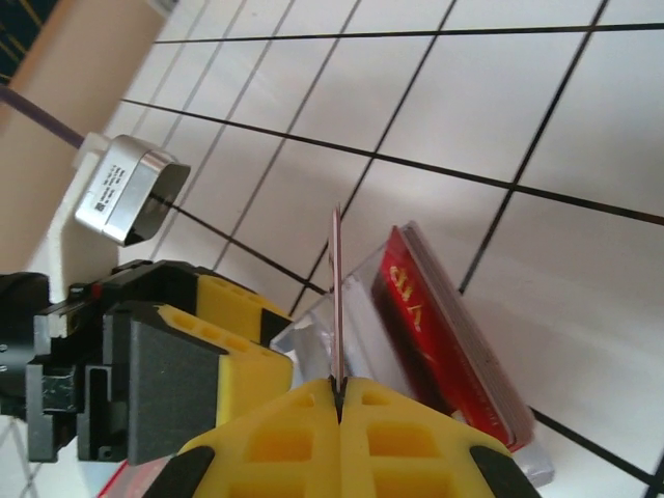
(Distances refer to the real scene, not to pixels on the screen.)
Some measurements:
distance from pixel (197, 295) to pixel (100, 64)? 604 millimeters
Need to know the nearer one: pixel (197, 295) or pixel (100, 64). Pixel (197, 295)
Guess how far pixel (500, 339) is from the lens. 198 millimeters
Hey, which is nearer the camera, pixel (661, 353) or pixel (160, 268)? Pixel (661, 353)
